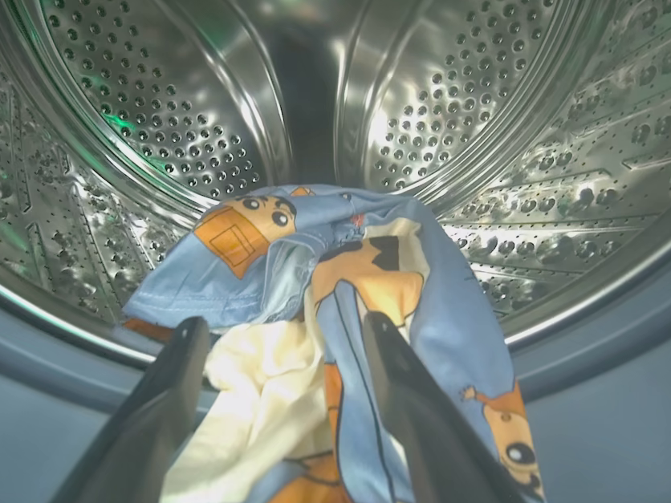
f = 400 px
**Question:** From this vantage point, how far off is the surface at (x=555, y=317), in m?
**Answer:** approximately 0.160m

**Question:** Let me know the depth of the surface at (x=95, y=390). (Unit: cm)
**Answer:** approximately 13.4cm

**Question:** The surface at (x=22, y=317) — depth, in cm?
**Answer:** approximately 12.9cm

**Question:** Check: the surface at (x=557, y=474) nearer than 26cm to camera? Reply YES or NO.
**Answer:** YES

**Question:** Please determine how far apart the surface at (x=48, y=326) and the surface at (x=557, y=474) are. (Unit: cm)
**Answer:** approximately 18.1cm

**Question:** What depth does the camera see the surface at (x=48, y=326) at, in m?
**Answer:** approximately 0.135m

